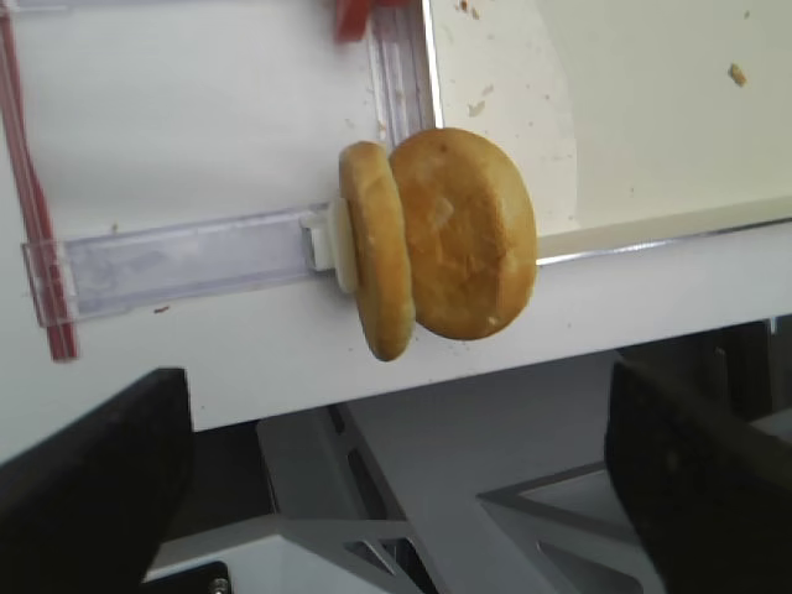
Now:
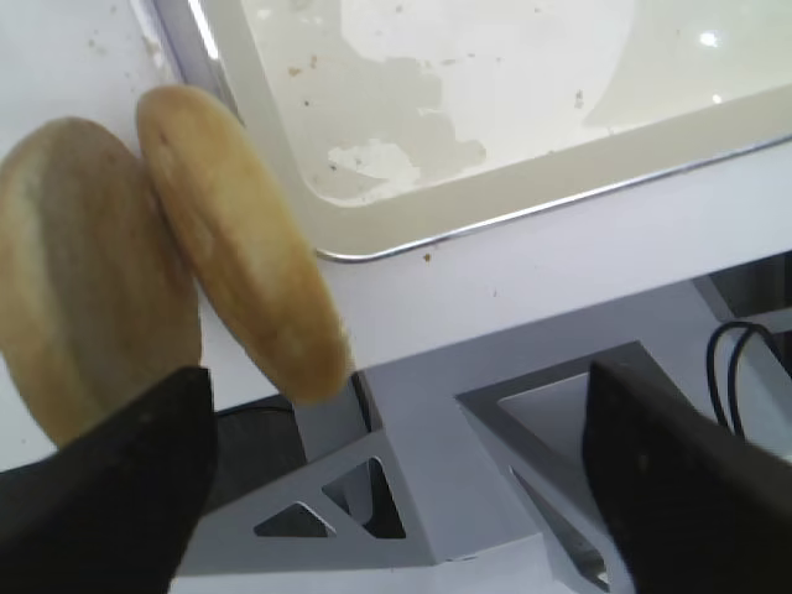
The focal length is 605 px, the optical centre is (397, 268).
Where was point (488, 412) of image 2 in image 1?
[511, 502]
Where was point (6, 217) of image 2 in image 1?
[378, 162]
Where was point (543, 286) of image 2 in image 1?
[602, 323]
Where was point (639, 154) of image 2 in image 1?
[671, 227]
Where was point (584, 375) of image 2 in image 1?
[592, 476]
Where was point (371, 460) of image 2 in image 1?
[403, 541]
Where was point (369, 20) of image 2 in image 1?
[512, 126]
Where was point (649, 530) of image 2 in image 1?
on the gripper
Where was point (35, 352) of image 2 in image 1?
[393, 229]
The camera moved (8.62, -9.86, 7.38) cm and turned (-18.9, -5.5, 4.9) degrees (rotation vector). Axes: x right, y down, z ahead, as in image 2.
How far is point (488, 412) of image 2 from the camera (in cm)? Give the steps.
Match in image 1: (511, 502)
Lens distortion: small
With the camera's turn undone = (511, 502) rotated by (18.9, 5.5, -4.9) degrees = (574, 282)
Parallax in y = 282 − 412 = -130 px
Pixels from centre = 282 − 268 = 14 px
Depth = (focal length × move down − pixels from centre × move ahead) / parallax = (605 × (-9.86) − 14 × 7.38) / (-130) = (-5965.3 − 103.32) / (-130) = -6068.62 / (-130) = 46.7 cm
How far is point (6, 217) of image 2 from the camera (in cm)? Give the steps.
Match in image 1: (378, 162)
Lens distortion: small
With the camera's turn undone = (378, 162) rotated by (18.9, 5.5, -4.9) degrees = (418, -65)
Parallax in x = 418 − 6 = 412 px
Pixels from centre = 418 − 397 = 21 px
Depth = (focal length × move right − pixels from centre × move ahead) / parallax = (605 × 8.62 − 21 × 7.38) / 412 = (5215.1 − 154.98) / 412 = 5060.12 / 412 = 12.3 cm
